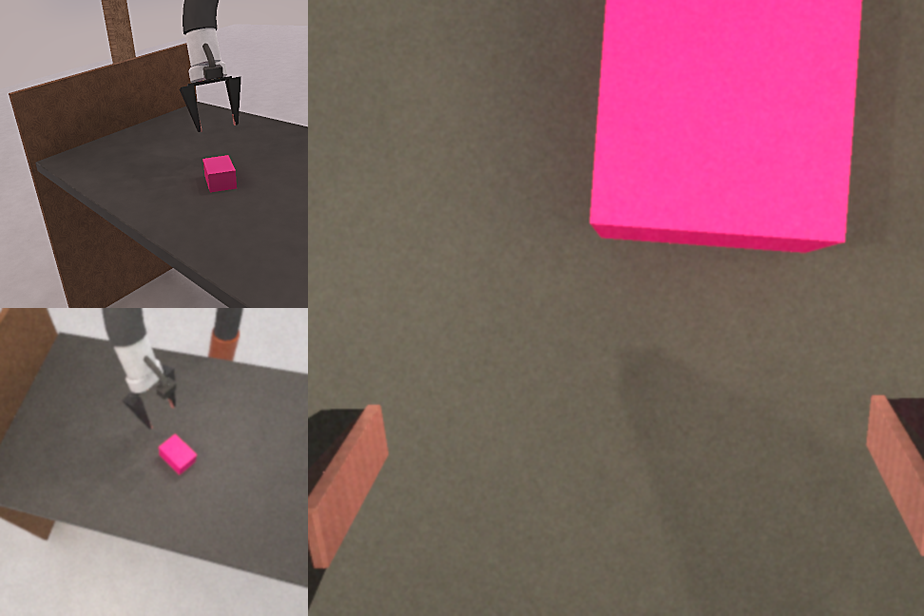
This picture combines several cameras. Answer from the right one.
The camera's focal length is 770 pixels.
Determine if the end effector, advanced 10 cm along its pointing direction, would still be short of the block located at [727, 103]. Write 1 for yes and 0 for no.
0
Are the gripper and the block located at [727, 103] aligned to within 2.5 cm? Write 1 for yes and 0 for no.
0
